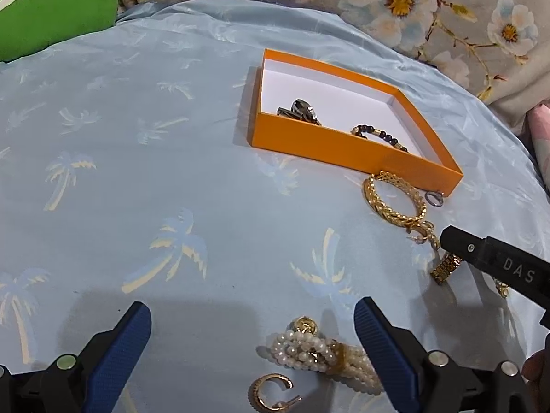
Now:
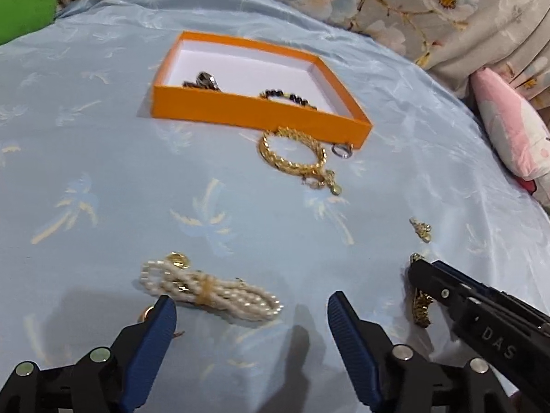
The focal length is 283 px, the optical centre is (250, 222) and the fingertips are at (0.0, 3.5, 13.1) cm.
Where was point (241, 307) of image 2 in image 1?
[369, 374]
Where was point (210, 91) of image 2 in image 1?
[311, 123]
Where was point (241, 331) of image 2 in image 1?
[366, 398]
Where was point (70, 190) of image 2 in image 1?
[167, 228]
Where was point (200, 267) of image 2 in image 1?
[331, 334]
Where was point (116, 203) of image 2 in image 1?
[227, 251]
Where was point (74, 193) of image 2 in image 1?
[174, 233]
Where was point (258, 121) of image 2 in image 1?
[358, 161]
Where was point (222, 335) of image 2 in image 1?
[350, 403]
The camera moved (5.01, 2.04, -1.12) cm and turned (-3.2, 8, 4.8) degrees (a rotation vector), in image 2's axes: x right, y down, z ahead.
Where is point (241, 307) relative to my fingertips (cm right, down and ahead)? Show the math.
Same point in image 1: (369, 374)
Lens distortion: too large to triangulate
Estimated depth ≈ 13.2 cm
Right of the camera = (x - centre x) · depth / focal length = (241 - 250) · 13.2 / 283 = -0.4 cm
Down from the camera = (y - centre y) · depth / focal length = (307 - 222) · 13.2 / 283 = 4.0 cm
From the fingertips = (right, down, depth) - fingertips = (-0.4, 4.0, 13.2) - (0.0, 3.5, 13.1) = (-0.4, 0.5, 0.1) cm
Between the fingers? yes
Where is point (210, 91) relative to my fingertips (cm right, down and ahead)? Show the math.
Same point in image 1: (311, 123)
Lens distortion: too large to triangulate
Estimated depth ≈ 21.2 cm
Right of the camera ≈ -3.3 cm
Down from the camera ≈ -10.7 cm
From the fingertips = (right, down, depth) - fingertips = (-3.3, -10.7, 21.2) - (0.0, 3.5, 13.1) = (-3.3, -14.2, 8.1) cm
Between the fingers? no
